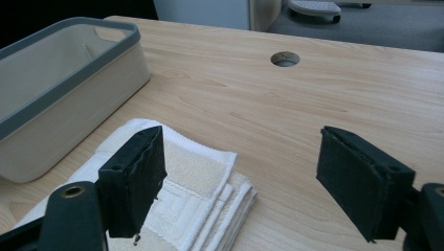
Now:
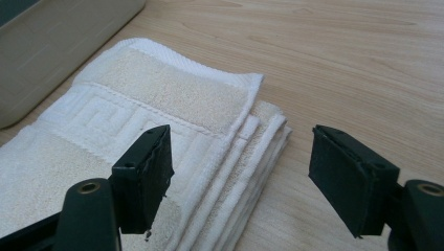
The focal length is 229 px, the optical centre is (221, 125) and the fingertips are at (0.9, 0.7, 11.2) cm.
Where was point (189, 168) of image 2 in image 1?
[185, 221]
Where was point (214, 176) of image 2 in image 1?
[201, 227]
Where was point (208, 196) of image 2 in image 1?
[197, 242]
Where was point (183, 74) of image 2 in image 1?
[182, 151]
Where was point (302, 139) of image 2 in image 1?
[265, 198]
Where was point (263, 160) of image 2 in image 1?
[235, 215]
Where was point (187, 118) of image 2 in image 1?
[184, 185]
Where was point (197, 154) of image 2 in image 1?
[190, 211]
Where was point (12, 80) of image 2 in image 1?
[45, 144]
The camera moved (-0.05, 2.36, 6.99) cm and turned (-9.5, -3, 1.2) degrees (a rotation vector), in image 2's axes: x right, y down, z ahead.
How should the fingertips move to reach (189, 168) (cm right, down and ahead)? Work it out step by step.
Match in image 1: (185, 221)
Lens distortion: small
Corrected for the turn = (185, 221) rotated by (9.5, 3, -1.2) degrees = (200, 179)
Disparity in x = 200 - 189 = 11 px
Pixels from centre = 200 - 221 = -21 px
Depth = (focal length × move right - pixels from centre × move ahead) / disparity = (229 × (-0.05) - (-21) × 6.99) / 11 = (-11.45 - (-146.79)) / 11 = 135.34 / 11 = 12.3 cm
Right of the camera = (x - centre x) × depth / focal length = (189 - 221) × 12.3 / 229 = -1.7 cm
Down from the camera = (y - centre y) × depth / focal length = (168 - 125) × 12.3 / 229 = 2.3 cm
Offset = (right, down, depth) - fingertips = (-1.7, 2.3, 12.3) - (0.9, 0.7, 11.2) = (-2.6, 1.6, 1.1) cm
Between the fingers? no
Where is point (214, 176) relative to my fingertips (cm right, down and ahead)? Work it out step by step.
Match in image 1: (201, 227)
Lens distortion: small
Corrected for the turn = (201, 227) rotated by (9.5, 3, -1.2) degrees = (215, 184)
Disparity in y = 184 - 176 = 8 px, too small to triangulate
Depth by eye ≈ 12.3 cm
Right of the camera = (x - centre x) × depth / focal length = (214 - 221) × 12.3 / 229 = -0.4 cm
Down from the camera = (y - centre y) × depth / focal length = (176 - 125) × 12.3 / 229 = 2.7 cm
Offset = (right, down, depth) - fingertips = (-0.4, 2.7, 12.3) - (0.9, 0.7, 11.2) = (-1.3, 2.0, 1.1) cm
Between the fingers? no
